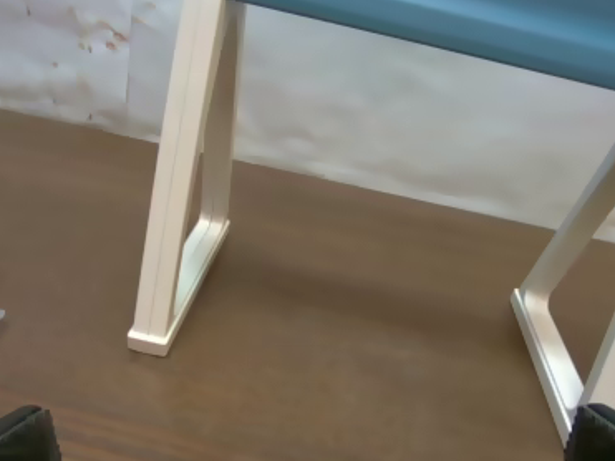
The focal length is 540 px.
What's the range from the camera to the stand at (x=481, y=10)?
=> Estimated at 280 mm.
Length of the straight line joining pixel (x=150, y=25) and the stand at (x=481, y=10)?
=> They're about 395 mm apart.
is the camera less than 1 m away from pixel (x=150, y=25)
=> Yes.
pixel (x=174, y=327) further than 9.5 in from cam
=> Yes.
